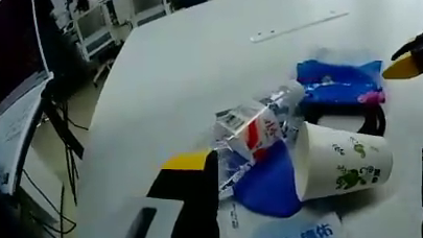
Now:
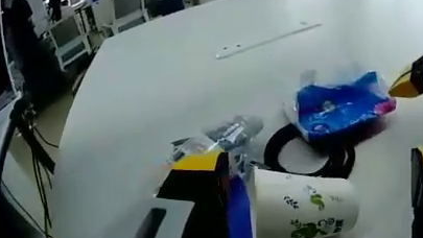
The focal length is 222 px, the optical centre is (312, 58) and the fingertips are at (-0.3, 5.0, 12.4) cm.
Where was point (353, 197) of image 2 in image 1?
[388, 150]
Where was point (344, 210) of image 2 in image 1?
[381, 159]
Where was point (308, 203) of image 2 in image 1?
[352, 151]
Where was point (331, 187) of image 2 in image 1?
[370, 140]
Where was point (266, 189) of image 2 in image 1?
[317, 139]
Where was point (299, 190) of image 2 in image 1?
[344, 140]
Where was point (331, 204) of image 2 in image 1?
[371, 153]
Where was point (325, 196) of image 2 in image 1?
[366, 146]
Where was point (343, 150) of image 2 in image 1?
[375, 118]
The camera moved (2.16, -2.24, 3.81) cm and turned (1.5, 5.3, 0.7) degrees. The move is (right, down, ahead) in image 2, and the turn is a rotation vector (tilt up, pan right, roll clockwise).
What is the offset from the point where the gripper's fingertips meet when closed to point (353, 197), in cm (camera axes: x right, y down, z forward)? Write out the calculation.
In image 1: (388, 150)
Lens distortion: too large to triangulate
Depth ≈ 15.1 cm
Right of the camera ≈ 3.3 cm
Down from the camera ≈ 11.2 cm
Offset = (right, down, depth) - fingertips = (3.3, 11.2, 15.1) - (-0.3, 5.0, 12.4) = (3.6, 6.2, 2.7) cm
Between the fingers? no
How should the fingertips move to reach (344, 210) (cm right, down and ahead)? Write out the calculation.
In image 1: (381, 159)
Lens distortion: too large to triangulate
Depth ≈ 14.2 cm
Right of the camera ≈ 2.4 cm
Down from the camera ≈ 11.8 cm
Offset = (right, down, depth) - fingertips = (2.4, 11.8, 14.2) - (-0.3, 5.0, 12.4) = (2.7, 6.8, 1.8) cm
Between the fingers? no
